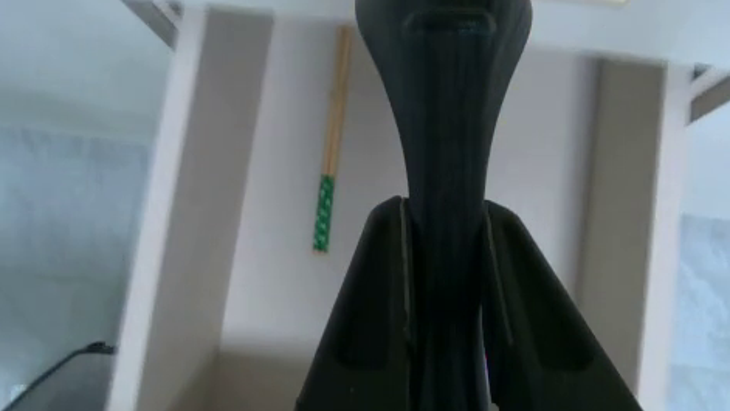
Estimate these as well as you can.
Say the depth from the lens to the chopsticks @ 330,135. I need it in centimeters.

about 49.5 cm

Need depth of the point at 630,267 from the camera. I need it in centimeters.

about 39.7 cm

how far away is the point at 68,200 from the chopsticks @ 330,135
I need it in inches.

about 22.3 in

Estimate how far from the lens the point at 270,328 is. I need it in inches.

about 19.5 in

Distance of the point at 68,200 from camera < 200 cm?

yep

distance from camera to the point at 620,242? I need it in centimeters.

about 42.0 cm

